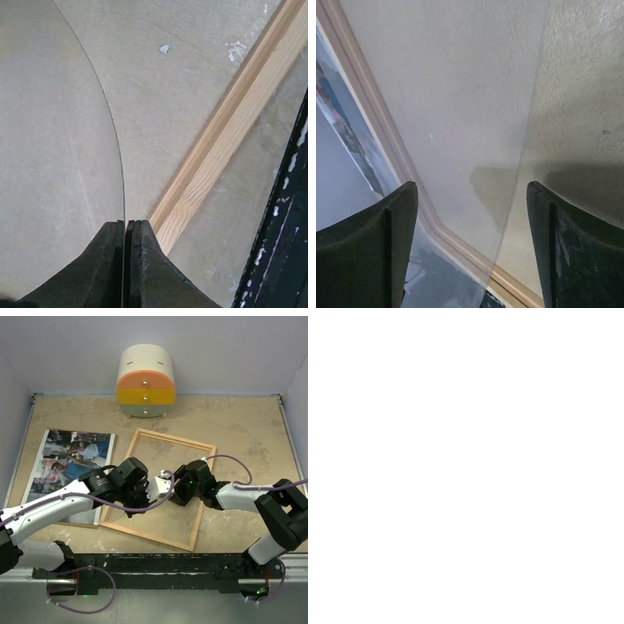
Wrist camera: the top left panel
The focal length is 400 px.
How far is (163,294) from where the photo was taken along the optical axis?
7.9 cm

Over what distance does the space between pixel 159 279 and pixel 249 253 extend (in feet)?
0.702

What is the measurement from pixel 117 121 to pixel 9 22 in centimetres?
8.7

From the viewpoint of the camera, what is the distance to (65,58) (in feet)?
0.803

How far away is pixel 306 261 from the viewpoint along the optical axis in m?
0.287

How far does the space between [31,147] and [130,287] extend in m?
0.188

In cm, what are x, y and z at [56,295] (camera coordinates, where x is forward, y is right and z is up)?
(7.8, -1.9, -2.8)

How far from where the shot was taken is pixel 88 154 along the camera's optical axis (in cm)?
25.9

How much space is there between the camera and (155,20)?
9.61 inches

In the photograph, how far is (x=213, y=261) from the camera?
0.285 meters

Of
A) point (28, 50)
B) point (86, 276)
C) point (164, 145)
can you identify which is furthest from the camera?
point (164, 145)

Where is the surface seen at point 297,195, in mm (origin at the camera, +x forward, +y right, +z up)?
(276, 99, -29)

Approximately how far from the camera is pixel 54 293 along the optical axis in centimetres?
7.9

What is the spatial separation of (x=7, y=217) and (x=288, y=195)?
0.626ft

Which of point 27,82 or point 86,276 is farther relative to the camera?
point 27,82

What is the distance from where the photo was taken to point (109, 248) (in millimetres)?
110

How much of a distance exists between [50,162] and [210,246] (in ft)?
0.411

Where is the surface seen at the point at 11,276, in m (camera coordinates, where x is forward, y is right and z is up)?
(0.273, -0.099, -0.085)

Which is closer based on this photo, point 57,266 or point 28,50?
point 28,50

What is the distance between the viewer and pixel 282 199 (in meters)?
0.276

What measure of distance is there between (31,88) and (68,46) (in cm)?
3.5

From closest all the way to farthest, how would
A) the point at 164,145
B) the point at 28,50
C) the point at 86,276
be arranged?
the point at 86,276
the point at 28,50
the point at 164,145

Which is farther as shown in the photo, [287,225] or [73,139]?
[287,225]
